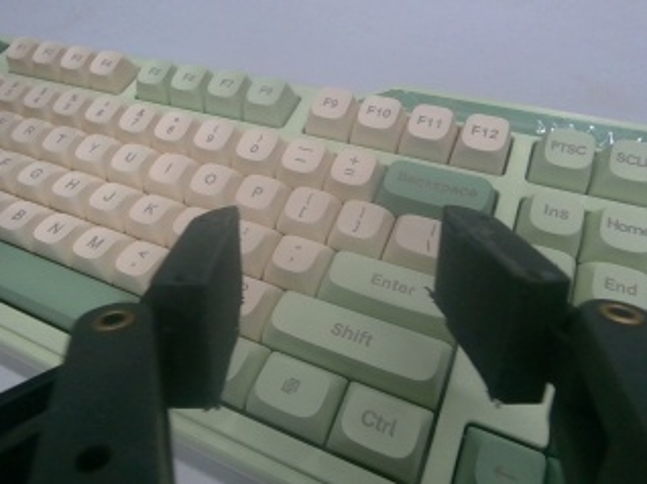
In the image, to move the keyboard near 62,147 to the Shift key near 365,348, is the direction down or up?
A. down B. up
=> A
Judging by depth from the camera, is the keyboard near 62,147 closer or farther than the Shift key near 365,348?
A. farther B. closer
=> A
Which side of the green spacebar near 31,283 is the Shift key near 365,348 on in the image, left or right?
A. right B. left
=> A
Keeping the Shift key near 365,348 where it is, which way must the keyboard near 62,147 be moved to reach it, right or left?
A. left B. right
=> B
